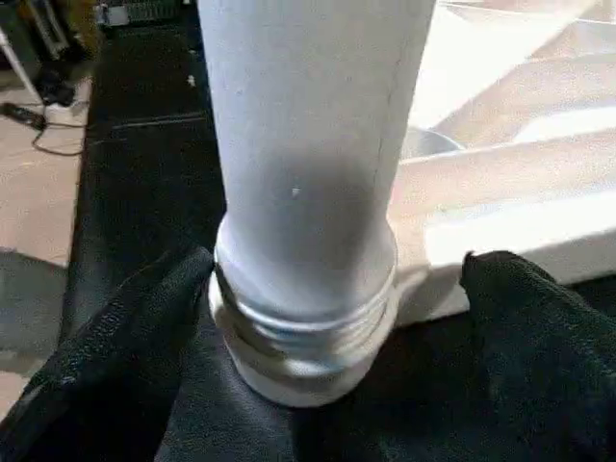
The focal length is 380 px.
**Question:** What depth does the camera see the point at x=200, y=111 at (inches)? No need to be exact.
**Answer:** 11 in

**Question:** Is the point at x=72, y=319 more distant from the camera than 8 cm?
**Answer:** yes

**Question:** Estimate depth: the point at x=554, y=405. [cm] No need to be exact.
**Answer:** 6 cm

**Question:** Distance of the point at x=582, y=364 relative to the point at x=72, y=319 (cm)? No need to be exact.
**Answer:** 20 cm

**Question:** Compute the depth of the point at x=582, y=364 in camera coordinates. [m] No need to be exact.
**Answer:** 0.06 m

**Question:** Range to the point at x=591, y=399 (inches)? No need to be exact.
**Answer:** 2 in

